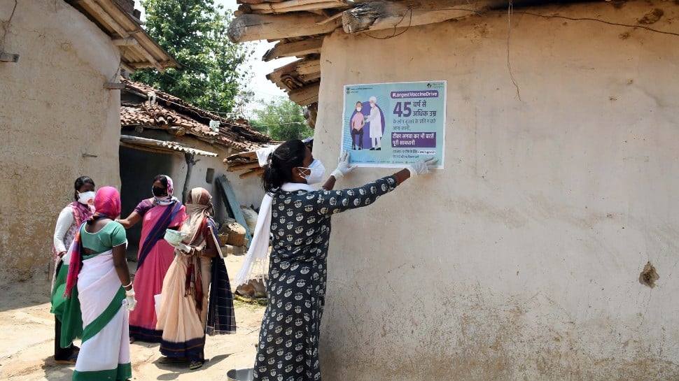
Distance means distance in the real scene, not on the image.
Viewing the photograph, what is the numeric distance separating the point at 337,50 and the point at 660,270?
2.35 metres

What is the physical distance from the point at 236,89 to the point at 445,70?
19.1 meters

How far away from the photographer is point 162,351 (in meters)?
4.77

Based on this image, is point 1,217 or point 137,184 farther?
point 137,184

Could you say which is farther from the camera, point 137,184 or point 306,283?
point 137,184

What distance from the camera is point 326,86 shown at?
12.0ft

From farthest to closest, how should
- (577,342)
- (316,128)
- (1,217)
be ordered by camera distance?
(1,217)
(316,128)
(577,342)

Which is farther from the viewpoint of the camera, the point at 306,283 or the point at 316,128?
the point at 316,128

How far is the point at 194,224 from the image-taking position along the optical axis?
15.9ft

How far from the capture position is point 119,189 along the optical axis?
9023 millimetres

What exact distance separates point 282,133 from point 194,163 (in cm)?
2047

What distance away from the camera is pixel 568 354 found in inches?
118

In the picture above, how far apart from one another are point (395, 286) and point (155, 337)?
127 inches

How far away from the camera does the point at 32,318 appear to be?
240 inches

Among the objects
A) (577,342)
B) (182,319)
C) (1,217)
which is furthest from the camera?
(1,217)

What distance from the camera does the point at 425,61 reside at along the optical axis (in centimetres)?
337

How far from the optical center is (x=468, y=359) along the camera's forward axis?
125 inches

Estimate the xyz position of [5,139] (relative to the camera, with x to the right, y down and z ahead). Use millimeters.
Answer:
(-4286, -655, 6836)

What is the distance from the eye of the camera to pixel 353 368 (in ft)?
11.2

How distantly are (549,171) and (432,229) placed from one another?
0.76 m

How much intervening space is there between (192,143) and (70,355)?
26.7 feet

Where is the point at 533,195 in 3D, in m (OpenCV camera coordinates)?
(1.12, 0.03, 3.09)

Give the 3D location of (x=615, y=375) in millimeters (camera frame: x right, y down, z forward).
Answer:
(1510, 1011, 2916)
